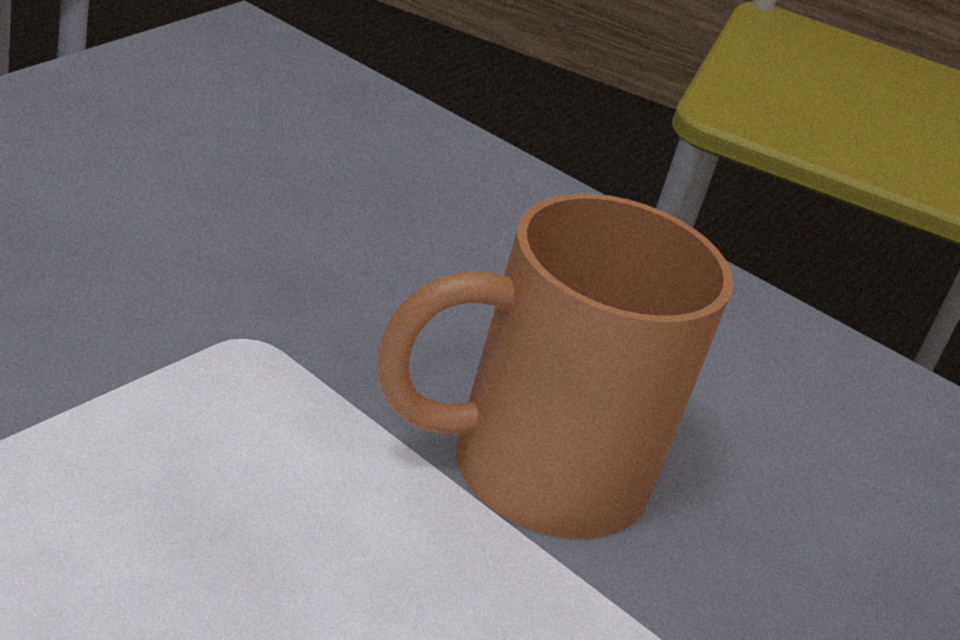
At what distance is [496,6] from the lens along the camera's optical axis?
8.697 ft

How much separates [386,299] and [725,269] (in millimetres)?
155

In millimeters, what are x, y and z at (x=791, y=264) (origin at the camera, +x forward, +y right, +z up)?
(2268, 488, 87)

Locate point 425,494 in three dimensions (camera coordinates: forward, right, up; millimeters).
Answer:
(477, -18, -58)

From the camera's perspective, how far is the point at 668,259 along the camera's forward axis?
1.580 feet

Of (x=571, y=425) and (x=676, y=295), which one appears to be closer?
(x=571, y=425)

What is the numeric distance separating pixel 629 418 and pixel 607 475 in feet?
0.08

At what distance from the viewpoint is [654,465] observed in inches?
18.58

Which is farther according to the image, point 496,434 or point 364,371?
point 364,371

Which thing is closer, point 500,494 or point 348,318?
point 500,494

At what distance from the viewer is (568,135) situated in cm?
245.3

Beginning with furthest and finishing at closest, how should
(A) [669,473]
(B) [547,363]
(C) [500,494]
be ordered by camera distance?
(A) [669,473] > (C) [500,494] > (B) [547,363]

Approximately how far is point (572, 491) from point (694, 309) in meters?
0.07

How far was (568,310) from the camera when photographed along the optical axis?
1.406ft

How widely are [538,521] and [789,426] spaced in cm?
13.2

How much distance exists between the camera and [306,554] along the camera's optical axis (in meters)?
0.44

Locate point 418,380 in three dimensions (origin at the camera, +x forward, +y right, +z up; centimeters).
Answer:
(52.6, -2.2, -2.2)

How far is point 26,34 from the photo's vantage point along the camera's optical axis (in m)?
2.31

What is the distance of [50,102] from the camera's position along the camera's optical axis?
0.62 m

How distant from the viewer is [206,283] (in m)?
0.55

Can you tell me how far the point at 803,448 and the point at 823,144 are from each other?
1.06 metres

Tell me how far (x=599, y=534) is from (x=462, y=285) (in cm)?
10.0

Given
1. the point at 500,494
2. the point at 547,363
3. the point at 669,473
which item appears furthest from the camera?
the point at 669,473
